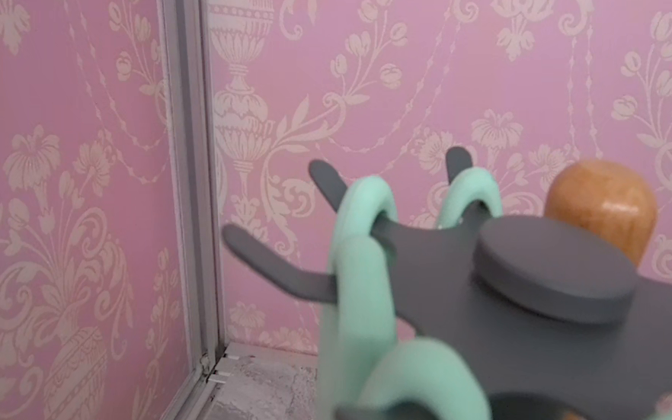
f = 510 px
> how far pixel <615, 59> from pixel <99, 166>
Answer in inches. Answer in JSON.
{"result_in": 18.7}
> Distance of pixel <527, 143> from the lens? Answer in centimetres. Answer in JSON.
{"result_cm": 51.5}
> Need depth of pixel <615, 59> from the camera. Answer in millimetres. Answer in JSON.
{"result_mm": 465}
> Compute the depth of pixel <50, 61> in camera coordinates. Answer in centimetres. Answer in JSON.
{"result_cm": 38.8}
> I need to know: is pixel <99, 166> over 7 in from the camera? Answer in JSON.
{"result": true}
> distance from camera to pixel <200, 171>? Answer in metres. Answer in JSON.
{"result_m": 0.588}
